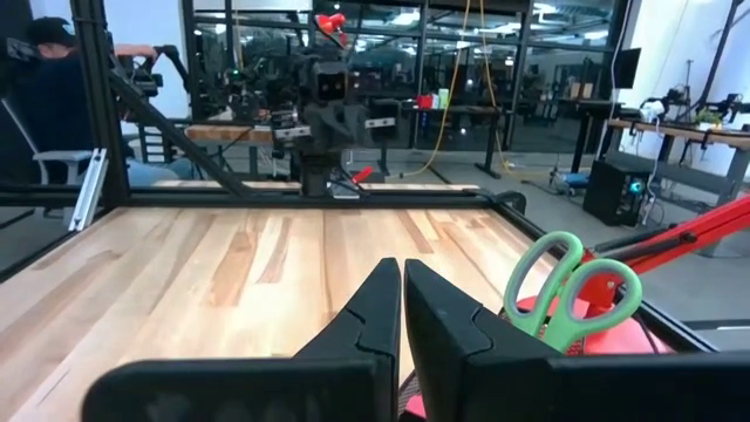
Input: The scissors @ x=568, y=328 closer than 10 centimetres to the fingertips? True or false?
Output: false
